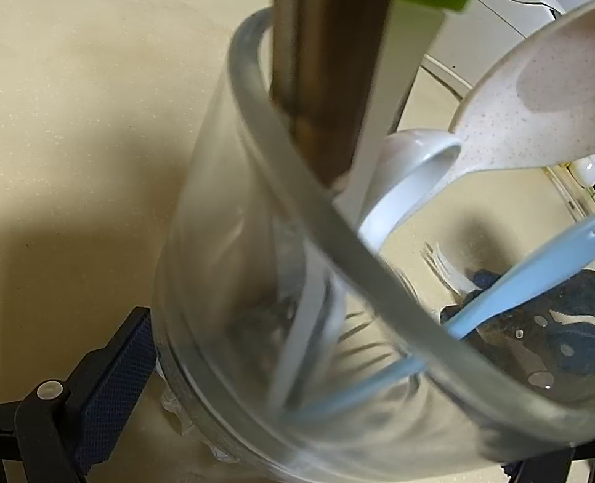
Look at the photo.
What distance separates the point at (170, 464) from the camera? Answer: approximately 0.098 m
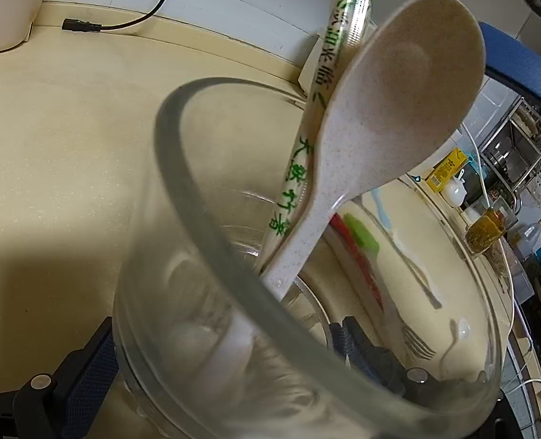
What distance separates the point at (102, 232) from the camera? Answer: approximately 0.137 m
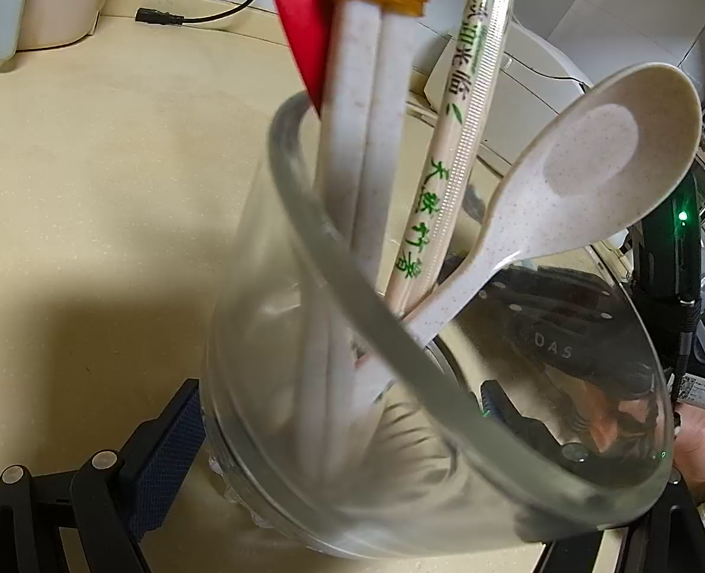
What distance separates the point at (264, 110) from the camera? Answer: approximately 0.278 m
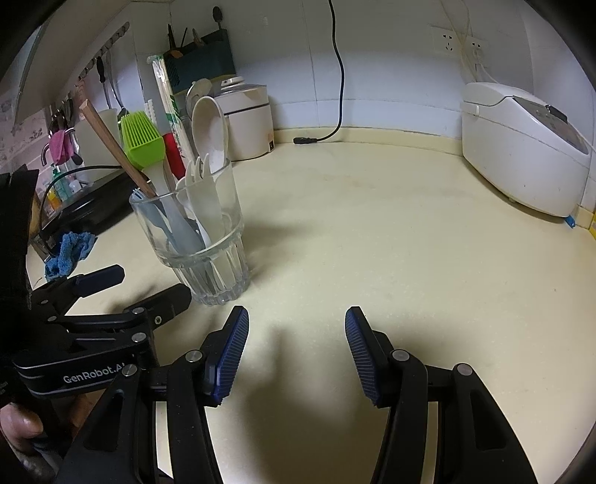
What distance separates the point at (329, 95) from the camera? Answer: approximately 0.496 m
